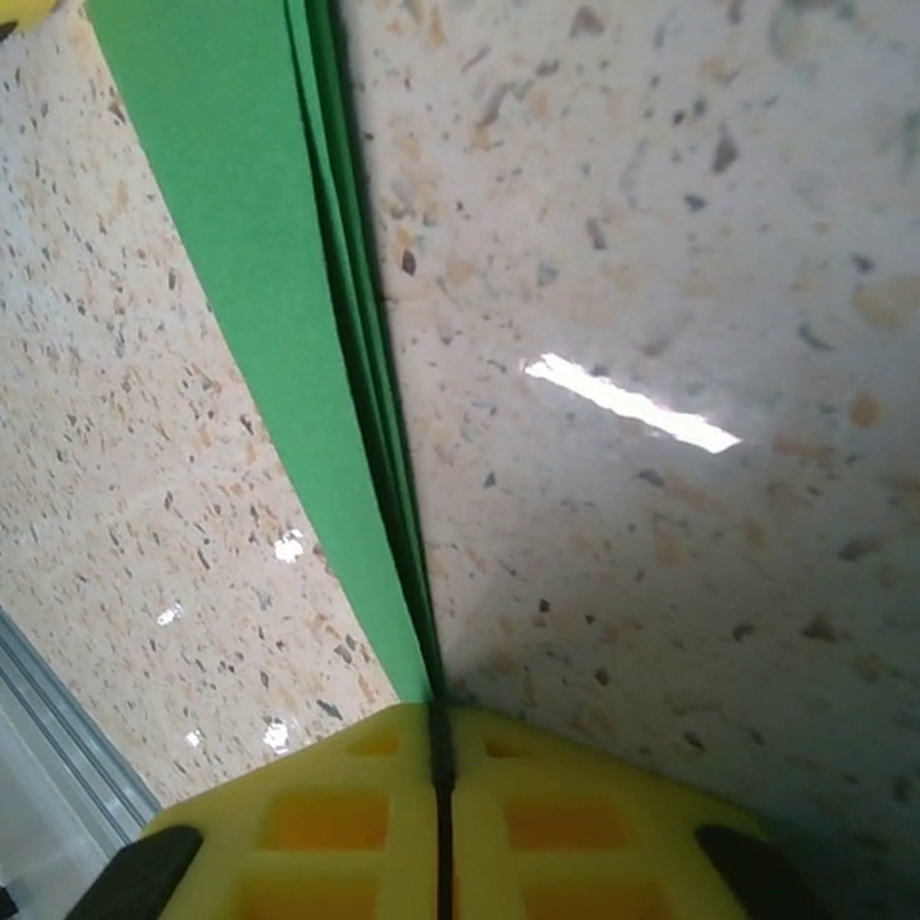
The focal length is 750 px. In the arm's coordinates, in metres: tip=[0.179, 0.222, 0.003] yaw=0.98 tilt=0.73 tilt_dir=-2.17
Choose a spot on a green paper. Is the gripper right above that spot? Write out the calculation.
Green paper: pixel (230, 85)
Going straight down, the gripper lands at: (451, 742)
Gap right in the picture: about -0.027 m
Gap up in the picture: about 0.075 m
Picture right, in the arm's axes = (cos(yaw), sin(yaw)) = (cos(0.98), sin(0.98)) = (0.557, 0.830)
Picture up, in the arm's axes = (-sin(yaw), cos(yaw)) = (-0.830, 0.557)
Move = gap right * picture right + gap up * picture up = -0.027 * (0.557, 0.830) + 0.075 * (-0.830, 0.557) = (-0.077, 0.019) m
Target = tip + move = (0.179, 0.222) + (-0.077, 0.019) = (0.102, 0.241) m
Length of the move = sqrt((-0.077)^2 + 0.019^2) = 0.079 m
Lined up (within 0.02 m)? 0.079 >= 0.02, so no
